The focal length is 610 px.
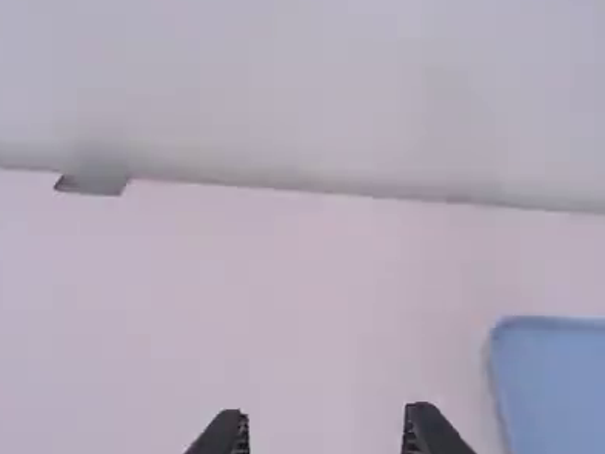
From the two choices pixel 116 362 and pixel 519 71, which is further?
pixel 519 71

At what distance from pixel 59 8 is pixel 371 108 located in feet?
0.96

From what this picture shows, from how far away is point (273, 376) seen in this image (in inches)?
16.41

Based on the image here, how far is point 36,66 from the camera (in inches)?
22.35

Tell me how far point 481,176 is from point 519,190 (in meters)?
0.04

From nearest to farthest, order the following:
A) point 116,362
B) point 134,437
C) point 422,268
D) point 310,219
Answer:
point 134,437
point 116,362
point 422,268
point 310,219

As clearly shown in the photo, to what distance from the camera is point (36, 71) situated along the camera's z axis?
571mm

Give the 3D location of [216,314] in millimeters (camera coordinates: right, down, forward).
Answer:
(-65, 66, 460)

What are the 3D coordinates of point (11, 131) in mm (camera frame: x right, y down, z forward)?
(-291, -96, 610)

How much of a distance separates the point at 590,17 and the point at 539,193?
175mm

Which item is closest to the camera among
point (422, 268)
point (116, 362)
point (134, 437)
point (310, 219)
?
point (134, 437)

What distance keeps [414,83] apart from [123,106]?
0.28 meters

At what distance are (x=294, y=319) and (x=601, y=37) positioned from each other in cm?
35.3

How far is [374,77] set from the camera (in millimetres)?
544

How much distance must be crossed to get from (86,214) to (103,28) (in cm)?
16.7

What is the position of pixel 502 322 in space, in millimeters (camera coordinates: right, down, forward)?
(152, 72, 453)

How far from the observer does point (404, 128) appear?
22.40 inches

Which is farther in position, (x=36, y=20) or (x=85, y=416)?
(x=36, y=20)

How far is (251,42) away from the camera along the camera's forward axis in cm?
53.6

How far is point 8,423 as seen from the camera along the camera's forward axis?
0.38 m

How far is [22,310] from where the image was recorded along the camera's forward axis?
1.498 ft

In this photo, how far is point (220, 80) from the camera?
560mm
